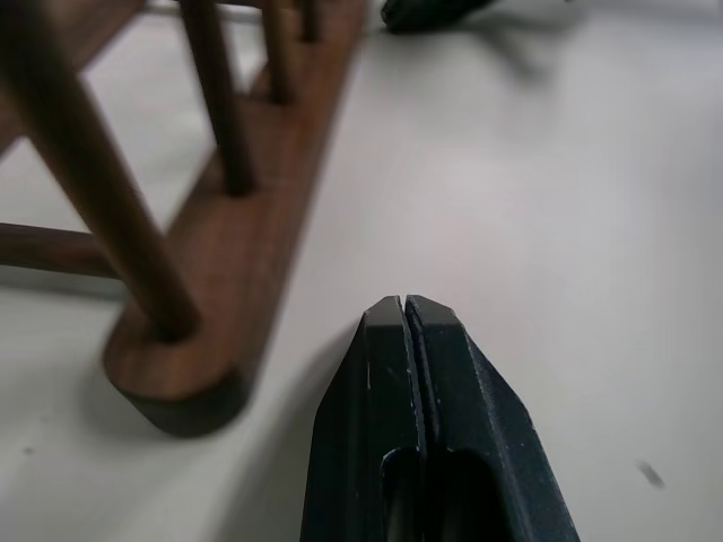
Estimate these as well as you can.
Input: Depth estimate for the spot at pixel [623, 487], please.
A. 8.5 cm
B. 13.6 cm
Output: A
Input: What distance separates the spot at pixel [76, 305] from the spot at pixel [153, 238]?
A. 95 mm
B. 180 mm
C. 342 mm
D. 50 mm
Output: D
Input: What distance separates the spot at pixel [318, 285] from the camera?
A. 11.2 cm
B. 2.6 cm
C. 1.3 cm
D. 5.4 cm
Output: A
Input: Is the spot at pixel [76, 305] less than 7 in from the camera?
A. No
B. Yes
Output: B
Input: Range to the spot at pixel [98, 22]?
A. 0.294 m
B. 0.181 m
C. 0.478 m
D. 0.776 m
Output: B
